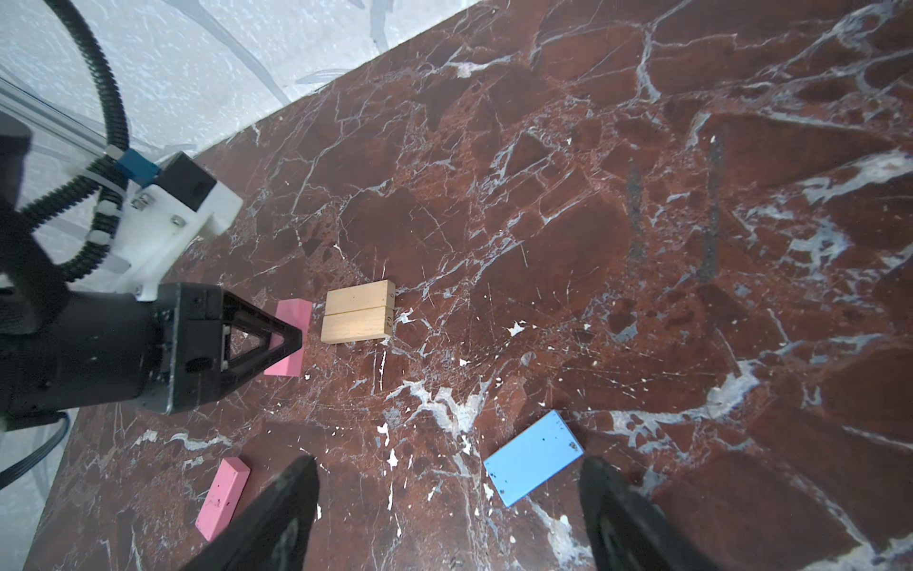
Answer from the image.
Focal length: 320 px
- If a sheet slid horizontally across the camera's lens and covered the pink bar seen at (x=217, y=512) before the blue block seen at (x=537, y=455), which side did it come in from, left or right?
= left
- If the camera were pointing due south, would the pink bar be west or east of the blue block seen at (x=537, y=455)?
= east
